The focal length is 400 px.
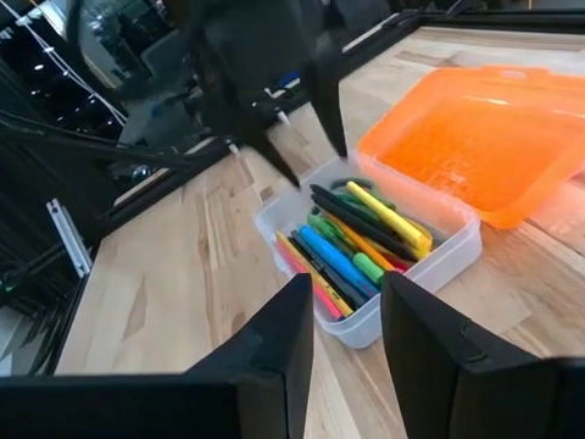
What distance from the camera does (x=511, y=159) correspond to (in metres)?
0.325

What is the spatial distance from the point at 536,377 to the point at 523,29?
0.595m

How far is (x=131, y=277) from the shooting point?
1.864 ft

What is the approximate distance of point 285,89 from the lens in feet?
2.604

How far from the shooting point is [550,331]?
219 millimetres

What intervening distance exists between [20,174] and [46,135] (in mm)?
81

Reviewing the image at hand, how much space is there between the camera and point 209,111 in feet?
0.860

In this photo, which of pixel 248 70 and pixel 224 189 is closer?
pixel 248 70

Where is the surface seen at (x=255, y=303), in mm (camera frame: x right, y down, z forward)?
(-35, 80, 380)

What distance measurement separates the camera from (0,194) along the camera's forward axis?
2.622 m

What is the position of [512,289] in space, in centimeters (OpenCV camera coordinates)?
(14.3, 4.6, 25.0)

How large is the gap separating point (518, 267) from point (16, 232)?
3195 mm

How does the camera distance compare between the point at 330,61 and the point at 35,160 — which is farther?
the point at 35,160

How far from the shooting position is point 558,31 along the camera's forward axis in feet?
1.473

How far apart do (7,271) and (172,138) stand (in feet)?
1.548

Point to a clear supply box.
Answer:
(428, 283)

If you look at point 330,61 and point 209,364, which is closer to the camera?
point 209,364

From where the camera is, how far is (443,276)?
269mm
